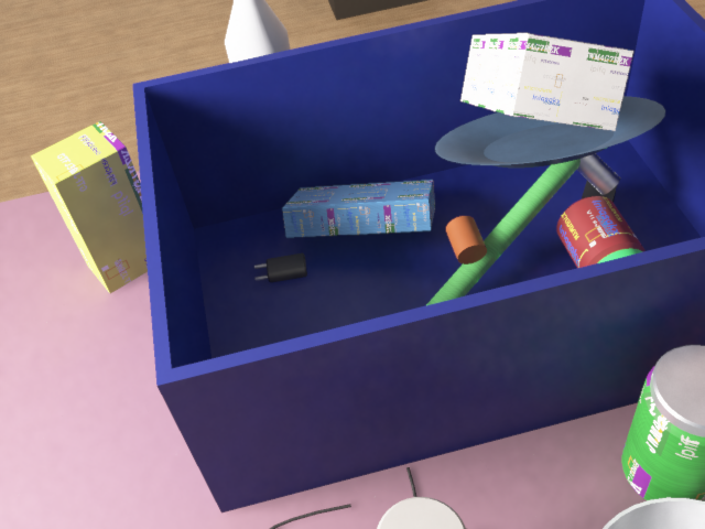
Tell me the distance from the camera to the plate at pixel <542, 138>. -> 813 mm
Would the hammer at pixel <523, 216> be more than 2000 mm from the camera in this shot? -> no
How far does the spot at pixel <361, 455> lie from the point of view of this shot? -> 738 mm
Of the spot at pixel <340, 98> and the box at pixel <548, 78>, which has the smaller depth? -> the box at pixel <548, 78>
Looking at this photo, what's the depth of the spot at pixel <449, 402>? -> 706 mm
quick check: the spot at pixel <529, 173> or the spot at pixel <505, 408> closer to cam? -> the spot at pixel <505, 408>
Depth of the spot at pixel <679, 399> from the viewer? -> 627 mm
What distance is the spot at pixel <246, 247> from the camera at? -> 980 mm
